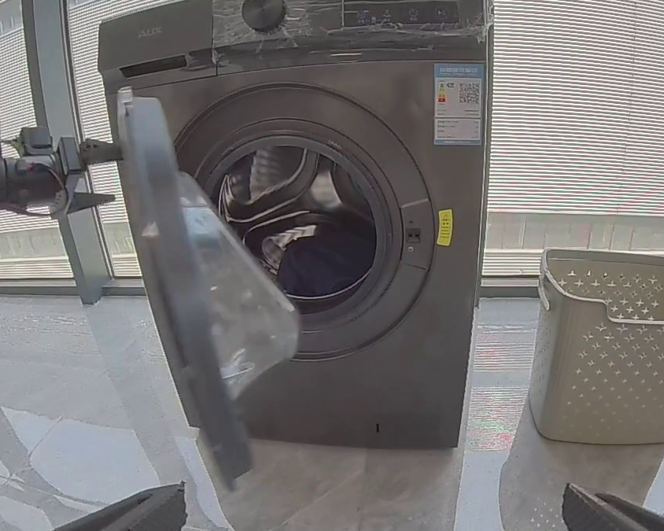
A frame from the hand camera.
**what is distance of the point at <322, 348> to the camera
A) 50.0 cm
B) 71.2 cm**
B

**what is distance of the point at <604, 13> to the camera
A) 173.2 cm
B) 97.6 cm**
B

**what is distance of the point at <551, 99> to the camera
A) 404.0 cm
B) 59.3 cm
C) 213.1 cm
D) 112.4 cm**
D

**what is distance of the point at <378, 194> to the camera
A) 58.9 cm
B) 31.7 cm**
A

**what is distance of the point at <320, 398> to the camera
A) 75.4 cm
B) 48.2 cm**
A

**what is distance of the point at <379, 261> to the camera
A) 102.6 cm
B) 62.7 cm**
B

